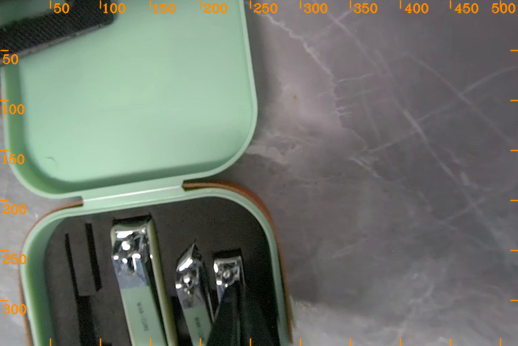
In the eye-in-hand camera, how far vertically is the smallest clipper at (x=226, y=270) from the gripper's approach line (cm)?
1.2 centimetres up
